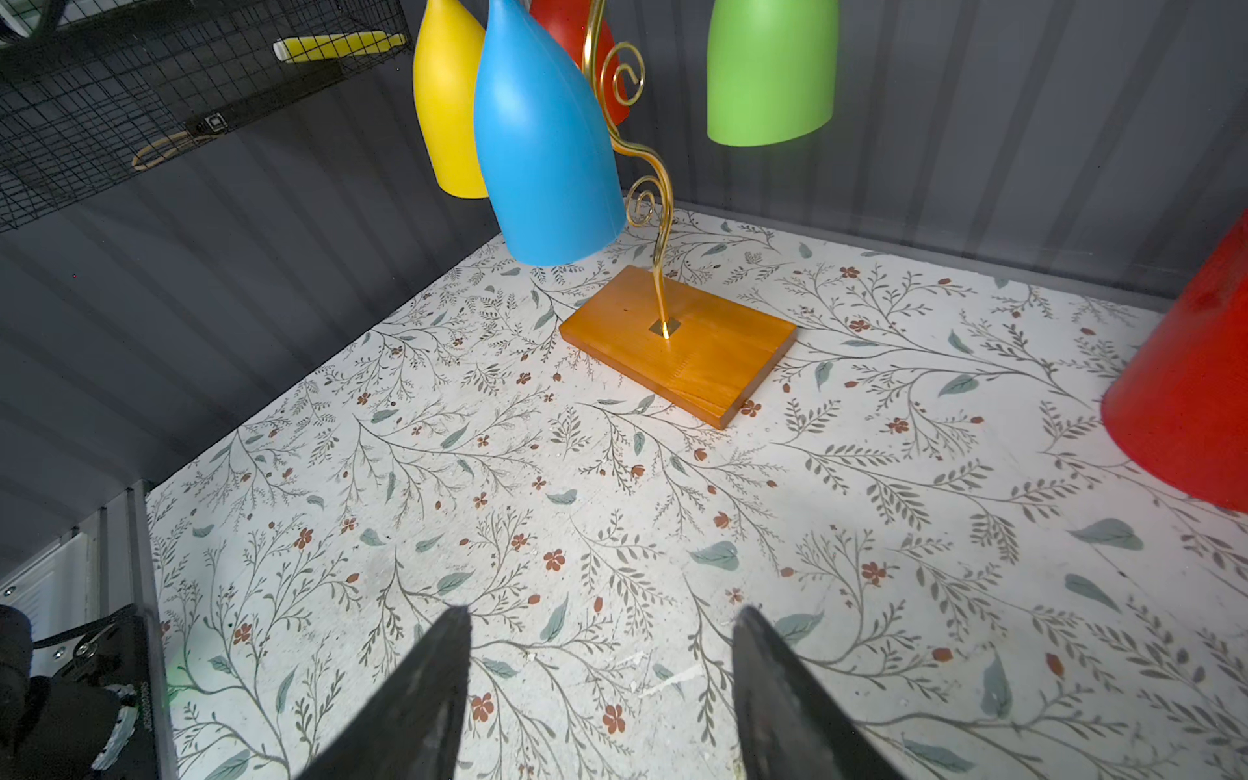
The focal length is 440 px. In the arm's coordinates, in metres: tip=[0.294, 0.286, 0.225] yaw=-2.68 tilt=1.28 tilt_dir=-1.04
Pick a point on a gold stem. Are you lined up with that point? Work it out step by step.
Gold stem: pixel (591, 44)
Spot straight below the gripper: (687, 768)
Error right in the picture ≈ 0.012 m, after correcting for the viewing angle (in raw pixels, the point is left of the landing spot)
Error up in the picture ≈ 0.298 m
Picture right, in the arm's axes = (cos(yaw), sin(yaw)) = (cos(-2.68), sin(-2.68)) = (-0.895, -0.445)
Picture up, in the arm's axes = (-sin(yaw), cos(yaw)) = (0.445, -0.895)
Move = error right · picture right + error up · picture up = 0.012 · (-0.895, -0.445) + 0.298 · (0.445, -0.895) = (0.122, -0.272) m
Goal = tip + move = (0.294, 0.286) + (0.122, -0.272) = (0.416, 0.014) m
Distance to move = √(0.122² + (-0.272)²) = 0.298 m
Lined up (within 0.02 m)? 0.298 ≥ 0.02, so no
